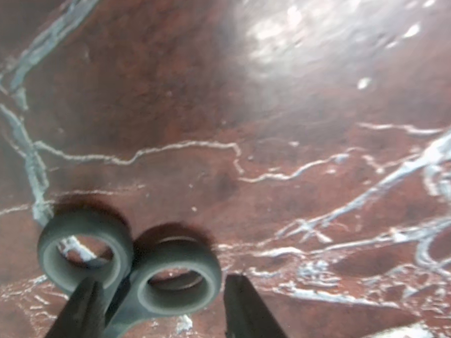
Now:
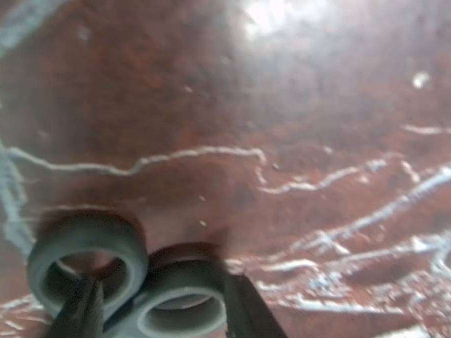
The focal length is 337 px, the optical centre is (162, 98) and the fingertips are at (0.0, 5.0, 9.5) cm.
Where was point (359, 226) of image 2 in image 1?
[336, 216]
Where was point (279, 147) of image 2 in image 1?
[251, 141]
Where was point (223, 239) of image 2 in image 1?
[213, 224]
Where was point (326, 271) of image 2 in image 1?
[313, 259]
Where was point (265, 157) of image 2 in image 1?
[240, 150]
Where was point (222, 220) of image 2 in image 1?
[210, 207]
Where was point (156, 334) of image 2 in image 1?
[160, 310]
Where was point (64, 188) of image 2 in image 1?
[78, 175]
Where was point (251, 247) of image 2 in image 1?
[239, 233]
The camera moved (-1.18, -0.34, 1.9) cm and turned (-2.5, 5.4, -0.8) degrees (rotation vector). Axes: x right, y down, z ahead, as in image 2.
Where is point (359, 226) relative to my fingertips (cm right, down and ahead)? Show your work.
In image 1: (336, 216)
Lens distortion: small
Without the rotation = (336, 216) rotated by (2.5, -5.4, 0.8) degrees = (294, 197)
Disparity in x = 294 − 359 = -65 px
Pixels from centre = 294 − 162 = 132 px
Depth = (focal length × move right − pixels from centre × move ahead) ÷ disparity = (337 × (-1.18) − 132 × 1.9) ÷ (-65) = (-397.66 − 250.8) ÷ (-65) = -648.46 ÷ (-65) = 10.0 cm
Right of the camera ≈ 5.8 cm
Down from the camera ≈ 3.6 cm
From the fingertips = (right, down, depth) − fingertips = (5.8, 3.6, 10.0) − (0.0, 5.0, 9.5) = (5.8, -1.4, 0.5) cm
Between the fingers? no
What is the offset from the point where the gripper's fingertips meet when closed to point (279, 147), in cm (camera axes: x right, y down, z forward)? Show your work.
In image 1: (251, 141)
Lens distortion: small
Without the rotation = (251, 141) rotated by (2.5, -5.4, 0.8) degrees = (217, 126)
Disparity in x = 217 − 279 = -62 px
Pixels from centre = 217 − 162 = 55 px
Depth = (focal length × move right − pixels from centre × move ahead) ÷ disparity = (337 × (-1.18) − 55 × 1.9) ÷ (-62) = (-397.66 − 104.5) ÷ (-62) = -502.16 ÷ (-62) = 8.1 cm
Right of the camera = (x − centre x) × depth ÷ focal length = (279 − 162) × 8.1 ÷ 337 = 2.8 cm
Down from the camera = (y − centre y) × depth ÷ focal length = (147 − 98) × 8.1 ÷ 337 = 1.2 cm
From the fingertips = (right, down, depth) − fingertips = (2.8, 1.2, 8.1) − (0.0, 5.0, 9.5) = (2.8, -3.8, -1.4) cm
Between the fingers? no
